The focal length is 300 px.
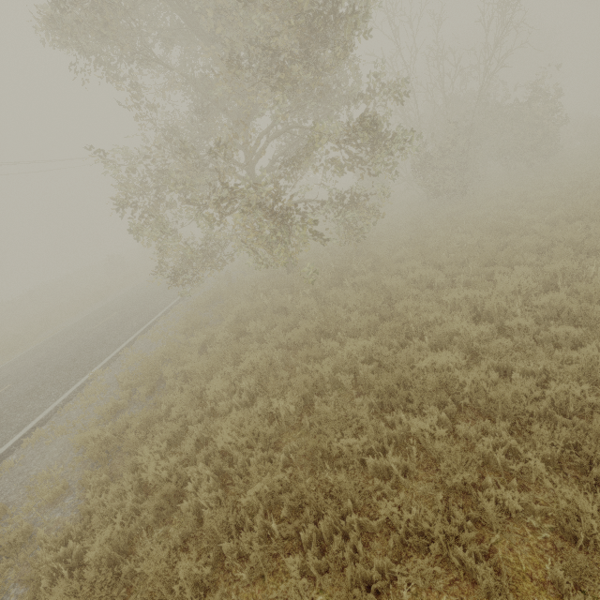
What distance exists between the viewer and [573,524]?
308 cm

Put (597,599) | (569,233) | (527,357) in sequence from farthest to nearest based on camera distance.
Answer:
(569,233)
(527,357)
(597,599)

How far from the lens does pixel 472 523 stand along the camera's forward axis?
329cm

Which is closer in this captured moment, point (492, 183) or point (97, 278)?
point (492, 183)

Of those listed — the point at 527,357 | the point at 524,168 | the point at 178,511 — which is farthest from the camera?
the point at 524,168

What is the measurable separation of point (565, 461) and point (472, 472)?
123 centimetres

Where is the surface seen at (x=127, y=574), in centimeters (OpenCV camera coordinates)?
(-229, 363, 397)

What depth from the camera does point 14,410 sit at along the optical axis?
885cm

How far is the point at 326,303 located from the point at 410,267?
9.70 feet

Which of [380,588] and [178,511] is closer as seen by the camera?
[380,588]

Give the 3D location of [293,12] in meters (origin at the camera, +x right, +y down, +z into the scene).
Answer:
(-0.14, -6.52, 6.81)

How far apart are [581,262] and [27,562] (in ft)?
41.7

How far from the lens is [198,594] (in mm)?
3553

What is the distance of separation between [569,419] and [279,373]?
499cm

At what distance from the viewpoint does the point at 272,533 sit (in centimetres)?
404

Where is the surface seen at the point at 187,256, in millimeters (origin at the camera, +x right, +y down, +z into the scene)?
(-4049, -1576, 10844)

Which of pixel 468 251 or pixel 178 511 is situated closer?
pixel 178 511

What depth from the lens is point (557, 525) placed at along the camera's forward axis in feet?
10.7

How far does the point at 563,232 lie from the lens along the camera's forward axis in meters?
8.94

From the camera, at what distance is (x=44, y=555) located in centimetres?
438

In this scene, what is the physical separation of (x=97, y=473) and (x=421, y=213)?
17146 mm

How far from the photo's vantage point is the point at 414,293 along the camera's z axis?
8492 mm

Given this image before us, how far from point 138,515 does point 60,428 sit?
160 inches
